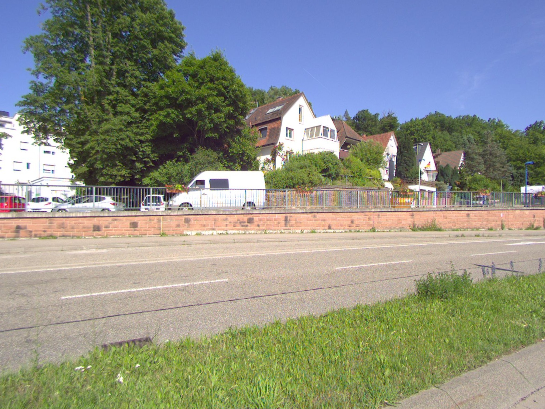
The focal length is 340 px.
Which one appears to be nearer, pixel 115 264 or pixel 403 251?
pixel 115 264

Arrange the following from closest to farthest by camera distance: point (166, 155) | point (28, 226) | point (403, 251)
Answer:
point (403, 251) < point (28, 226) < point (166, 155)

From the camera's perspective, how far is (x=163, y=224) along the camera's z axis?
1487cm

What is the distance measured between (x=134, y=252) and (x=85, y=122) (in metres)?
22.7

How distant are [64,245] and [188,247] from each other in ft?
13.1

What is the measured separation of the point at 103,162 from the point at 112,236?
51.7ft

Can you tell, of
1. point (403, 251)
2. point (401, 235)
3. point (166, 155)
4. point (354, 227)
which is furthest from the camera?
point (166, 155)

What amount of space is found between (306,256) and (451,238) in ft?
32.2

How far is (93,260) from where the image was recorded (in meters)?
8.40

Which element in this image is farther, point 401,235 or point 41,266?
point 401,235

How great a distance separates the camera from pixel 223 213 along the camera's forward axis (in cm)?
1623

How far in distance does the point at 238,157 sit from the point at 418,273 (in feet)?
80.6

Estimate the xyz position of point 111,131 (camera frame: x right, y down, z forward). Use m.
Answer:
(-12.15, -5.29, 24.88)

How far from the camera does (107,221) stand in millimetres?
13727

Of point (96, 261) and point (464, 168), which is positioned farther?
point (464, 168)

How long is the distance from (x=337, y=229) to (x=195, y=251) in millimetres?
9911

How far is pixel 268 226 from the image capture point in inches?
681

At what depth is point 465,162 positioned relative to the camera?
7213 cm

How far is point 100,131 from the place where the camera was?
2564 centimetres

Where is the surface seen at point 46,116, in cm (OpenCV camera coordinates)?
(-1860, -698, 2691)

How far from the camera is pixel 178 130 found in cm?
2863

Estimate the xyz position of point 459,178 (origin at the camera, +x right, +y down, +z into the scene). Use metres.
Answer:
(33.45, -4.50, 61.71)

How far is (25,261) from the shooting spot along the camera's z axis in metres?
7.92
